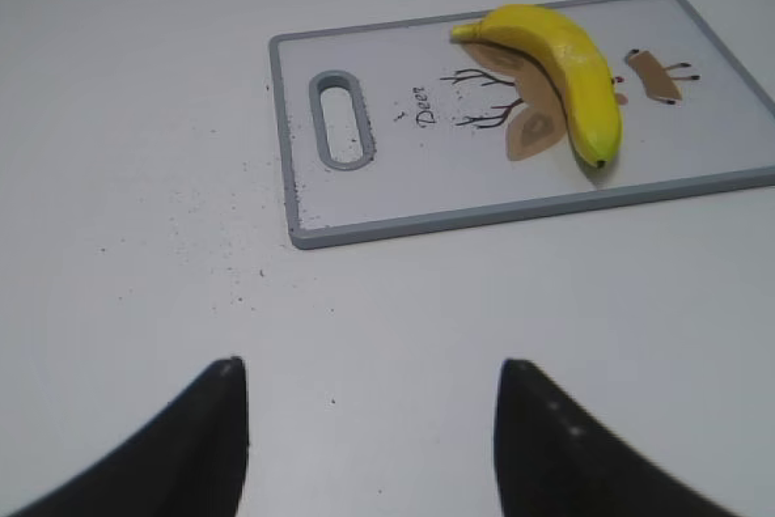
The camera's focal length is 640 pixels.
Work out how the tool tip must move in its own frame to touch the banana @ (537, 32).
13.0 centimetres to the right, 4.7 centimetres up, 41.1 centimetres forward

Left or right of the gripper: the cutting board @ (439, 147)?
right

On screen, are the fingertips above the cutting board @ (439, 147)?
no

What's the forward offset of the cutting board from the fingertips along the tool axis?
approx. 35.7 centimetres

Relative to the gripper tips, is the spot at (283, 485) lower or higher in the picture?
lower

